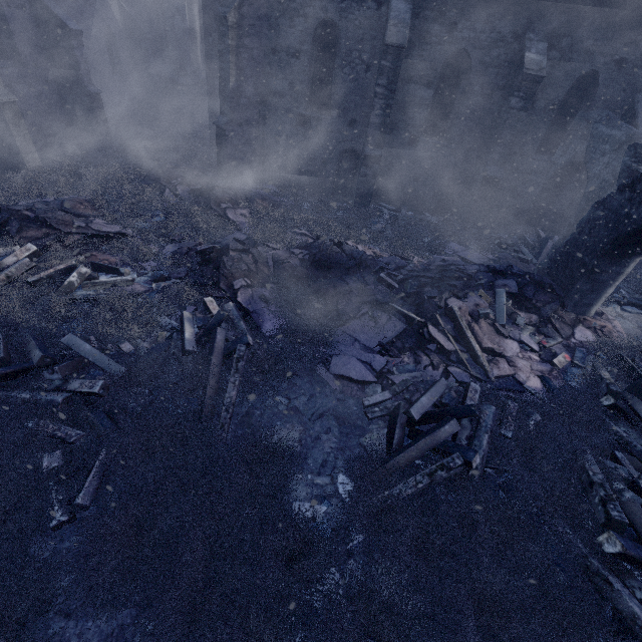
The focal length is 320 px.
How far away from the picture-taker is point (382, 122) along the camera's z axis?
10570mm

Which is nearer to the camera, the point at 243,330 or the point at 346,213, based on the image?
the point at 243,330

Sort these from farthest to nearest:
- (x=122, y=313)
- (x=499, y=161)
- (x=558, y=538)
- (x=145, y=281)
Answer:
(x=499, y=161) → (x=145, y=281) → (x=122, y=313) → (x=558, y=538)

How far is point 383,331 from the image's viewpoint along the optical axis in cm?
666

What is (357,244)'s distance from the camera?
9.44 meters

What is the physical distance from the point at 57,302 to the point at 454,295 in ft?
26.6

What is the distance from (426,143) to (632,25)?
6316mm

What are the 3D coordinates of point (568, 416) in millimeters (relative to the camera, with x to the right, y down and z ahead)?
(4318, 1673, 5605)

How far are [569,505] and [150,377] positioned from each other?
246 inches

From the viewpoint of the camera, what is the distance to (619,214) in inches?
283

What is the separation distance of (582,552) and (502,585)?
1.34m

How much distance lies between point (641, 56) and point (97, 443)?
17247 millimetres

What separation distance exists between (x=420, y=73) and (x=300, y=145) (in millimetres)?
4661

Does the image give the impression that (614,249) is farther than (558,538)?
Yes

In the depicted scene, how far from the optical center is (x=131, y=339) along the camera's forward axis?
5559 millimetres

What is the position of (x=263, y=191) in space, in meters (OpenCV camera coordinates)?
(-2.19, -4.94, 12.20)

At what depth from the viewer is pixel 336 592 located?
3172mm

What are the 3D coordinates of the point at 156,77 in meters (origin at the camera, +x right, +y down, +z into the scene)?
(-9.19, -13.63, 17.98)

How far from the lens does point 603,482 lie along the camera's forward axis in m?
4.46

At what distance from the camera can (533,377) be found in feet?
21.1

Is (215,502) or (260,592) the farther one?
(215,502)

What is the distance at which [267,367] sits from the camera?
5.40 meters

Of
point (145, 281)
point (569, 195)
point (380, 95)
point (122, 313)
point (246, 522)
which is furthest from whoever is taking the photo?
point (569, 195)
